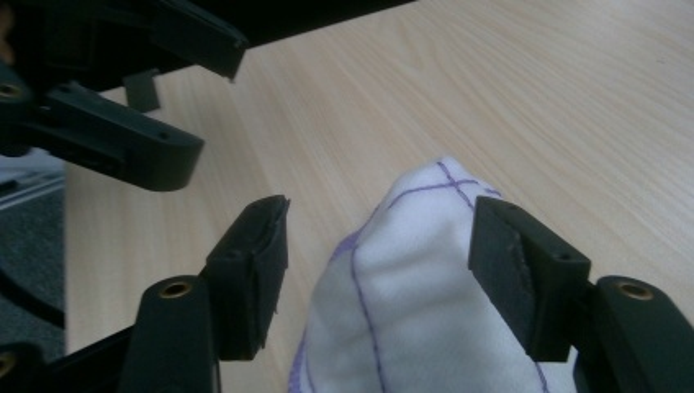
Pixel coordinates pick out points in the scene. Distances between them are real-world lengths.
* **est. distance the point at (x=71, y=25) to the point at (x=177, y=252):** 10.7 cm.
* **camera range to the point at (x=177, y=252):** 17.7 cm.
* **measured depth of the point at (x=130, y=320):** 15.9 cm.
